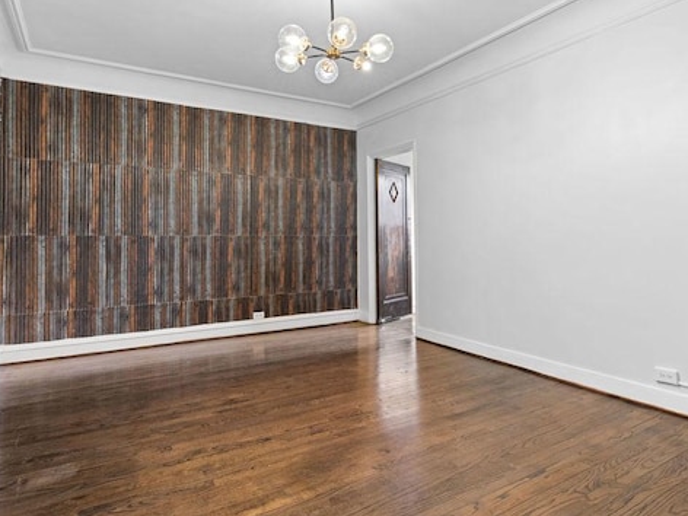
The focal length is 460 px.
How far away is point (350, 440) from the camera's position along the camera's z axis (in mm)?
2747

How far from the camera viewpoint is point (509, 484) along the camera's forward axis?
2206 mm

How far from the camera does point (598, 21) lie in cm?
339

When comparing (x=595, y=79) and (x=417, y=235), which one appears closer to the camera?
(x=595, y=79)

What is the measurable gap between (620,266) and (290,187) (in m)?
4.13

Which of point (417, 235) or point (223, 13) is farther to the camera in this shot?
point (417, 235)

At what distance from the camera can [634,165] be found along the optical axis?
3.22 meters

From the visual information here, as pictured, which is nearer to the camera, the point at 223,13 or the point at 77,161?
the point at 223,13

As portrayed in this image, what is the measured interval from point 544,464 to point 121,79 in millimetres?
5403

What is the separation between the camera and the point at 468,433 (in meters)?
2.79

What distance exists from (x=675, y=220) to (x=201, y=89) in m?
5.05

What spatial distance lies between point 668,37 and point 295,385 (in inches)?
148

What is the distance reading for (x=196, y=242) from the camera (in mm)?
5624

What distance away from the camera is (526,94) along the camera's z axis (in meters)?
4.04

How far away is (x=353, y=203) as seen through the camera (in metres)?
6.72

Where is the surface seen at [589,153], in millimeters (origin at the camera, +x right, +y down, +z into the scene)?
(1966, -834, 3533)

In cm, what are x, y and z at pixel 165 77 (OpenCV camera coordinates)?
(-203, -207, 536)

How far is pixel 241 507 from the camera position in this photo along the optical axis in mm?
2102

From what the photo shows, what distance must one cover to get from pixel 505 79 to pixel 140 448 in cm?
415

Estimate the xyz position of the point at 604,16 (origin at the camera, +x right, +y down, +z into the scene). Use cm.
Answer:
(199, -185, 335)

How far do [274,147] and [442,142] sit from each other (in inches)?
88.9

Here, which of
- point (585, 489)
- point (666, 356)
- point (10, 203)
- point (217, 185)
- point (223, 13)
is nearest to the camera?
point (585, 489)

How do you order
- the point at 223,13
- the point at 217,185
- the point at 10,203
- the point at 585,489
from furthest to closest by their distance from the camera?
the point at 217,185 > the point at 10,203 > the point at 223,13 > the point at 585,489
